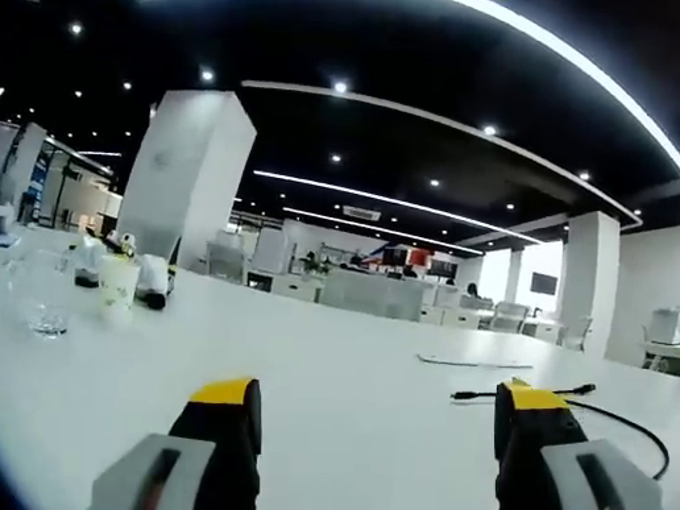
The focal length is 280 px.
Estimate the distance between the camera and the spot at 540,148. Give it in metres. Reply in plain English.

Measured from the camera, the spot at 540,148 is 2.66 meters away.

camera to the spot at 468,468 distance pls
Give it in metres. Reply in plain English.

The spot at 468,468 has a depth from the camera of 0.16 meters.

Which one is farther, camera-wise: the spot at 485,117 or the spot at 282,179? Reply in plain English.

Of the two, the spot at 485,117 and the spot at 282,179, the farther is the spot at 282,179.

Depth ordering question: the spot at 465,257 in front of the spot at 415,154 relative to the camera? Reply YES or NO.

NO

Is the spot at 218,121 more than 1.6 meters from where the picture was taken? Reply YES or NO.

YES

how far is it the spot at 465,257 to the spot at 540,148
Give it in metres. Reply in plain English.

The actual distance between the spot at 465,257 and the spot at 540,148 is close to 3.35 meters.

